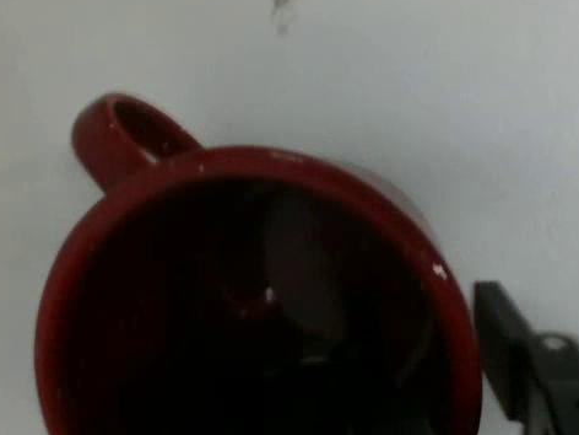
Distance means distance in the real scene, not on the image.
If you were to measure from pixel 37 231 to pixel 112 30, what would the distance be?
7.3 centimetres

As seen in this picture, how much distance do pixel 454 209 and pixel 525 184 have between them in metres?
0.022

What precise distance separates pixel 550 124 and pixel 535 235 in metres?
0.034

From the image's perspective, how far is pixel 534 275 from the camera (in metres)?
0.229

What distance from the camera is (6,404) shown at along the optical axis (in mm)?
270

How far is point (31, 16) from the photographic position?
25.0 centimetres

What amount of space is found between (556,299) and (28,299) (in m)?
0.177

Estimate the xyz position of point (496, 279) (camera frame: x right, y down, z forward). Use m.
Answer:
(0.065, 0.019, 0.231)

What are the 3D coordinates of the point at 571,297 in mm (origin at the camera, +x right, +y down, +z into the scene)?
(87, 25, 228)

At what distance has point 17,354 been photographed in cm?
26.7

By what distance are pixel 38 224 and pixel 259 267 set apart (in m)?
0.082

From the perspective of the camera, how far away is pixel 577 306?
0.228 metres

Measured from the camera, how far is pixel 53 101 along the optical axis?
0.252 meters

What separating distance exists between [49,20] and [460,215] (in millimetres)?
148

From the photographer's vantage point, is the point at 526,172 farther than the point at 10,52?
No

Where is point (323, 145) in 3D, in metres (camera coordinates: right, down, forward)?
(0.011, -0.023, 0.237)

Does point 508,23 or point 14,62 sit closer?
point 508,23

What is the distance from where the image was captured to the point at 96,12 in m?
0.246

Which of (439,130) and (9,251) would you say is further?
(9,251)

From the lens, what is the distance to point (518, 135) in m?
0.226

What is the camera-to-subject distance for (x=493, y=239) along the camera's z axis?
0.230 m
